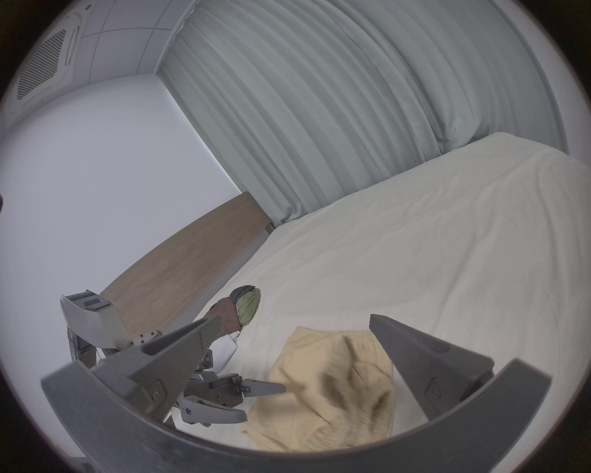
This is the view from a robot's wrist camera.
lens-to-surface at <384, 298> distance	29.8 cm.
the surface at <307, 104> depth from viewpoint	86.8 cm.
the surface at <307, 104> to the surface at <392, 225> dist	95.6 cm.
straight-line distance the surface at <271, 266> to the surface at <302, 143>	88.4 cm.
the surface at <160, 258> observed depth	80.7 cm.
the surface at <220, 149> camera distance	128.1 cm.
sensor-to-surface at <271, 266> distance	82.0 cm.
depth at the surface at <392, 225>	48.8 cm.
